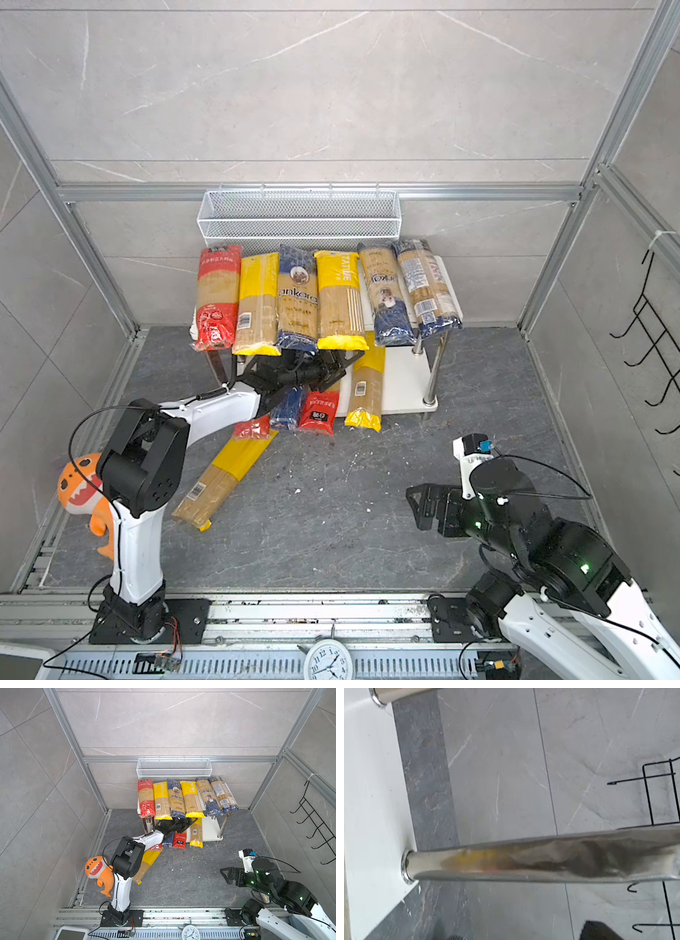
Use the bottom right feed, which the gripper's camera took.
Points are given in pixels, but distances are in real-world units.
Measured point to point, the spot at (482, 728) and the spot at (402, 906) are 371 millimeters apart.
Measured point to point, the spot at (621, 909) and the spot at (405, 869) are 476 millimeters apart.
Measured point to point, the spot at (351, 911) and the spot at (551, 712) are 505 millimeters apart.
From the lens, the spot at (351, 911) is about 207 millimeters away.
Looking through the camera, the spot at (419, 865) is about 282 millimeters away.
